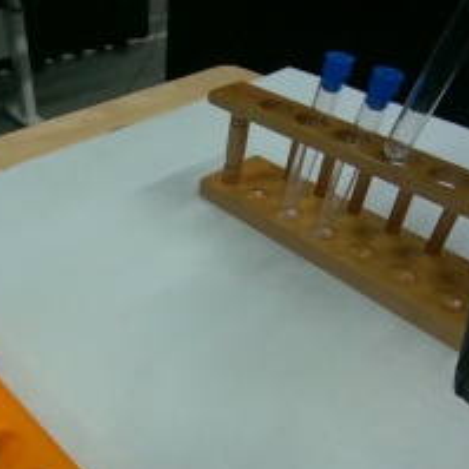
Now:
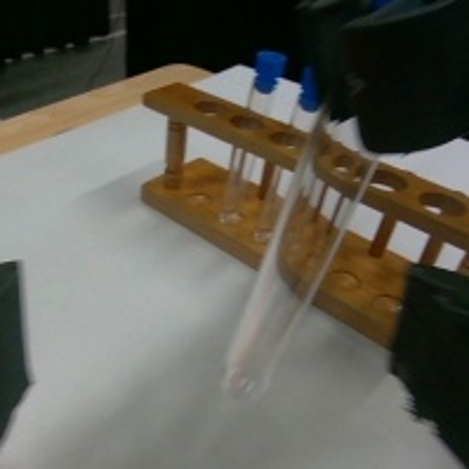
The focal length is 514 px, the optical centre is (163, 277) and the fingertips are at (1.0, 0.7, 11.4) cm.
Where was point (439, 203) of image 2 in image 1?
out of view
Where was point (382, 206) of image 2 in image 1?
[445, 201]
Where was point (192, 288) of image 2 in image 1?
[251, 279]
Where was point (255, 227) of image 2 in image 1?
[313, 222]
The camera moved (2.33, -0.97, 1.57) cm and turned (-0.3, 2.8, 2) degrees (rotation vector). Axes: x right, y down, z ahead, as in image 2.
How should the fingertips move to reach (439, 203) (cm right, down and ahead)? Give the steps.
Match in image 1: out of view, so can't triangulate
Depth by eye: about 25.8 cm
Right of the camera = (x - centre x) * depth / focal length = (439 - 163) * 25.8 / 514 = 13.9 cm
Down from the camera = (y - centre y) * depth / focal length = (203 - 277) * 25.8 / 514 = -3.7 cm
From the fingertips = (right, down, depth) - fingertips = (13.9, -3.7, 25.8) - (1.0, 0.7, 11.4) = (12.9, -4.4, 14.4) cm
If I closed now, would that point be between the fingertips? no
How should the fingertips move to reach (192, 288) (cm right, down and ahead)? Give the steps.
Match in image 1: (251, 279)
Lens distortion: small
Corrected for the turn = (251, 279) rotated by (0.3, -2.8, -2) degrees = (225, 274)
Parallax in x = 225 - 192 = 33 px
Pixels from centre = 225 - 163 = 62 px
Depth = (focal length * move right - pixels from centre * move ahead) / parallax = (514 * 2.33 - 62 * 1.57) / 33 = (1197.62 - 97.34) / 33 = 1100.28 / 33 = 33.3 cm
Right of the camera = (x - centre x) * depth / focal length = (192 - 163) * 33.3 / 514 = 1.9 cm
Down from the camera = (y - centre y) * depth / focal length = (288 - 277) * 33.3 / 514 = 0.7 cm
From the fingertips = (right, down, depth) - fingertips = (1.9, 0.7, 33.3) - (1.0, 0.7, 11.4) = (0.9, 0.0, 21.9) cm
If I closed now, would that point be between the fingertips? no
